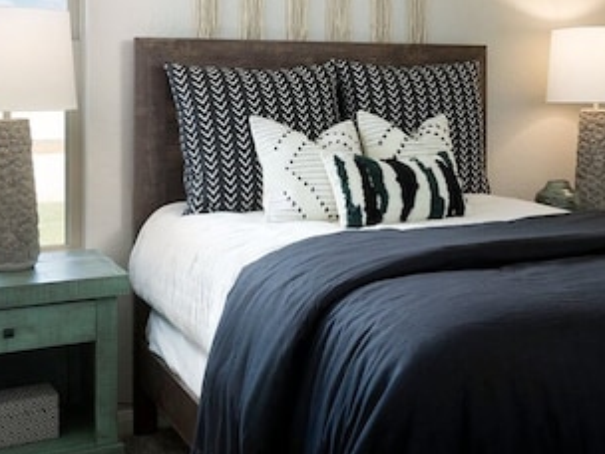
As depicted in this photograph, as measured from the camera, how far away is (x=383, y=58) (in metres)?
3.69

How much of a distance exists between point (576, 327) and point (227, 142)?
1.68m

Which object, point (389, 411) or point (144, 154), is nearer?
point (389, 411)

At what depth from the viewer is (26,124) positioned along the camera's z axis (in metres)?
3.03

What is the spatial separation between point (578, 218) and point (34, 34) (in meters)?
1.60

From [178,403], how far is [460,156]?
1355 mm

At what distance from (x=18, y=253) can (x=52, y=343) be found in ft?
0.97

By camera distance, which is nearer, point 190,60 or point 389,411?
point 389,411

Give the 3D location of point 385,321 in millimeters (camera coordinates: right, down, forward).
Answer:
(151, 171, 1828)

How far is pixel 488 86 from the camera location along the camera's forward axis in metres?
4.02

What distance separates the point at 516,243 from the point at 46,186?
1.78 metres

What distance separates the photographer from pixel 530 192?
4.17 meters

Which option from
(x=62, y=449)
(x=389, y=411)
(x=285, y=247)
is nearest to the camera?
(x=389, y=411)

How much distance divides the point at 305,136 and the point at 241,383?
122 cm

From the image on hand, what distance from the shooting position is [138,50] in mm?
3358

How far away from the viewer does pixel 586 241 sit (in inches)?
90.0

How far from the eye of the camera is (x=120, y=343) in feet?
11.4

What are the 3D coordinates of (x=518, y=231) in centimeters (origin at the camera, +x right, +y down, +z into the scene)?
(56, 1, 255)

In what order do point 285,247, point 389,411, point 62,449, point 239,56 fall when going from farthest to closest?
point 239,56
point 62,449
point 285,247
point 389,411

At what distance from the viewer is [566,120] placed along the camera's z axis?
4210 mm

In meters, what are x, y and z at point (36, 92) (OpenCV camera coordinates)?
(-0.73, -0.38, 2.86)

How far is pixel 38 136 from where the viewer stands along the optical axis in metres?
3.38
